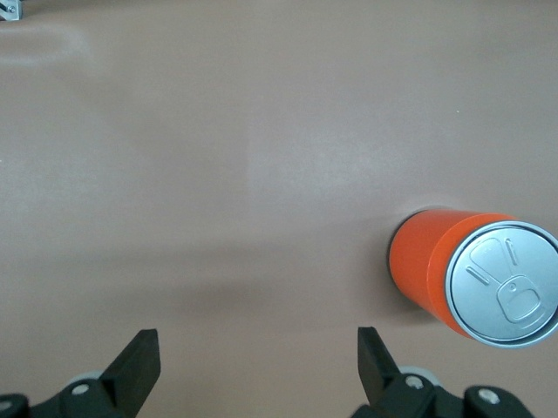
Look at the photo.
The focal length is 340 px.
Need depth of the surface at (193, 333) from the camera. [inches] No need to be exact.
25

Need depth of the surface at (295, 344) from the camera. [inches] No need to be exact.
25

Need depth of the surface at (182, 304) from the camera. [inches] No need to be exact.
25

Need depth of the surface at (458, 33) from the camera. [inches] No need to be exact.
24

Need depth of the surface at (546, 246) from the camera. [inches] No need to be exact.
17

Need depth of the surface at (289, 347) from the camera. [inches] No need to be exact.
25

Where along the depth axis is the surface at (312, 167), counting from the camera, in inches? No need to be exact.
24

